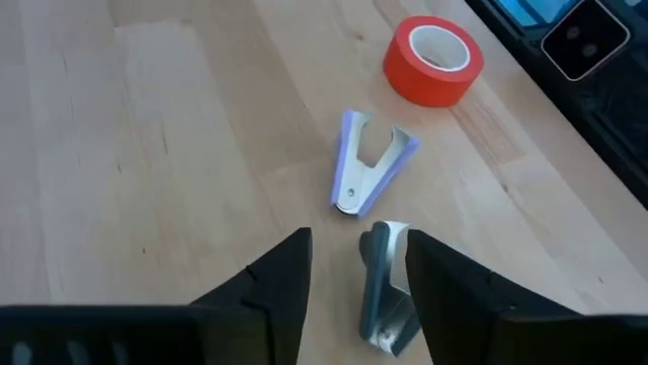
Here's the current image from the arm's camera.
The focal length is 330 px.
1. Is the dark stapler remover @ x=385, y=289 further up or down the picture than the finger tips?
Down.
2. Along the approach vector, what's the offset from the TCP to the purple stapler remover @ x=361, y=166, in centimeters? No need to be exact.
7 centimeters.
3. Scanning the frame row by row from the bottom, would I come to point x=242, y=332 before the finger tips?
Yes.
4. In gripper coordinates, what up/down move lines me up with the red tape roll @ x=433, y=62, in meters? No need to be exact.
Up 0.06 meters.
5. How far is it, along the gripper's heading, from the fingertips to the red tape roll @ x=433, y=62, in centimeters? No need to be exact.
14 centimeters.
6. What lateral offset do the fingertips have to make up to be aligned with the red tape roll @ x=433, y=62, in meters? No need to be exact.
Right 0.06 meters.
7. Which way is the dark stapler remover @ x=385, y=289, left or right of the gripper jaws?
Right.
